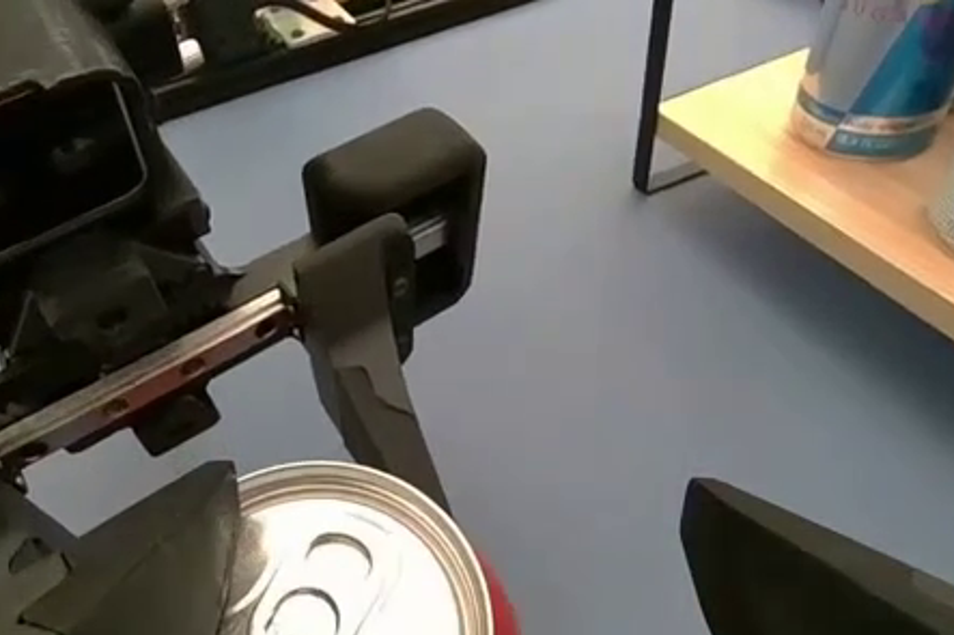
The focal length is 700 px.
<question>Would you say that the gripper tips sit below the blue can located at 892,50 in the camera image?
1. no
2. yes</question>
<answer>2</answer>
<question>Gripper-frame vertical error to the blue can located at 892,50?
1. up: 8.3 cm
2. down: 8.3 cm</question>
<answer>1</answer>
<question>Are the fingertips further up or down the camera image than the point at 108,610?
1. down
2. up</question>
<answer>2</answer>
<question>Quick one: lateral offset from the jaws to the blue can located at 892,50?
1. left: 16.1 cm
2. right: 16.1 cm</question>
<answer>2</answer>
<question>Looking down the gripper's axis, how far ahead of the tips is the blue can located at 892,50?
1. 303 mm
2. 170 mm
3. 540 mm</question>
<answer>2</answer>
